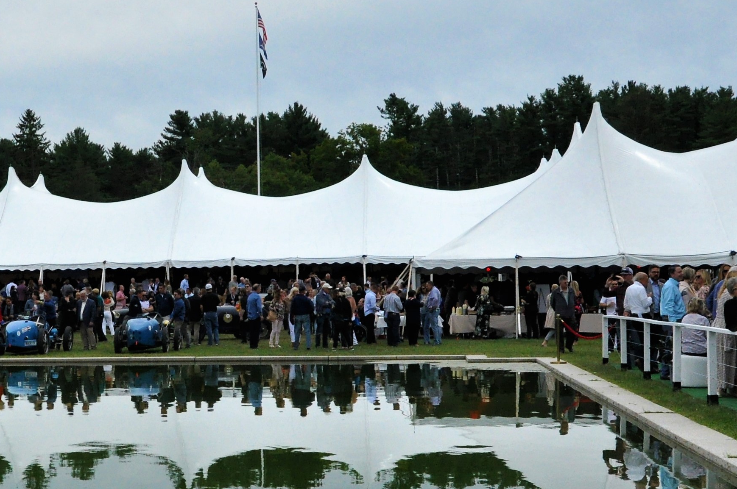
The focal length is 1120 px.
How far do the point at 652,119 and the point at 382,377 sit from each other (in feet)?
189

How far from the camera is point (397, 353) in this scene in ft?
72.7

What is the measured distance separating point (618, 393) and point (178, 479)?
283 inches

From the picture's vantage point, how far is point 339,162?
7611 centimetres

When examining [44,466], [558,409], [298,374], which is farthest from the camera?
[298,374]

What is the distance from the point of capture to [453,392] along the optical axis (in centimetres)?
1566

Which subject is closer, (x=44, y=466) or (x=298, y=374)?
(x=44, y=466)

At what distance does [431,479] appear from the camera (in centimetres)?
908

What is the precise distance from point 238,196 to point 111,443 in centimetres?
2263

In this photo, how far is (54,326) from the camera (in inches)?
981

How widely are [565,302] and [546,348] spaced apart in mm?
1920

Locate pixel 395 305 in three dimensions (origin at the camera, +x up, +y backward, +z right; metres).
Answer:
(-1.31, -23.94, 0.54)

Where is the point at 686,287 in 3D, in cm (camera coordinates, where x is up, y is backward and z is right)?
(-66, -1697, 456)

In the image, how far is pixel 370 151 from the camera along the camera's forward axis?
79385 millimetres

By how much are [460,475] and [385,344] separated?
1636 cm

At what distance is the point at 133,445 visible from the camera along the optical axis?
10762 millimetres

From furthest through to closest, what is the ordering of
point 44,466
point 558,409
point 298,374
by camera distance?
point 298,374 > point 558,409 > point 44,466

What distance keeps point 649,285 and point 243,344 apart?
910 centimetres

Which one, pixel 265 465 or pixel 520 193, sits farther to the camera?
pixel 520 193

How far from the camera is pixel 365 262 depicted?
28.9 meters

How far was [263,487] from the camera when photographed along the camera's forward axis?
8684 mm

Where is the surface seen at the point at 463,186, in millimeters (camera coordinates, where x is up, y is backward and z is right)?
(3997, -80407, 6503)
